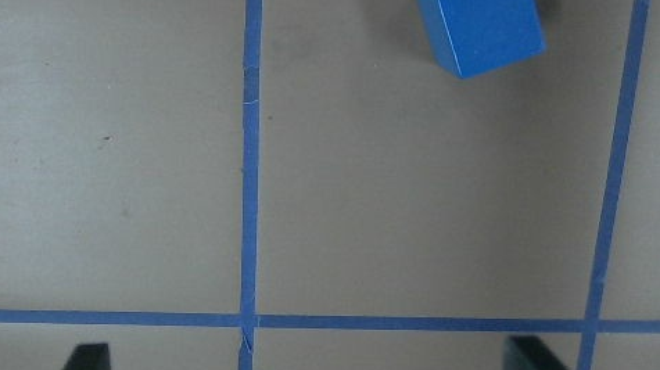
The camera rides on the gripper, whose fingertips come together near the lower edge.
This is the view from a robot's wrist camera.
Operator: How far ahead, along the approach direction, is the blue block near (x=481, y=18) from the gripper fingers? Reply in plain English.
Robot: In the pointing direction, the distance still to close between the jaws and the blue block near (x=481, y=18) is 200 millimetres.
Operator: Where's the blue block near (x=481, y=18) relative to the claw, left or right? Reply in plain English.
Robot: For alignment with the blue block near (x=481, y=18), the direction of travel is right.
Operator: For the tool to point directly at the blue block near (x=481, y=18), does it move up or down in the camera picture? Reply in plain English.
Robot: For the jaws to point directly at the blue block near (x=481, y=18), the camera frame direction is up.
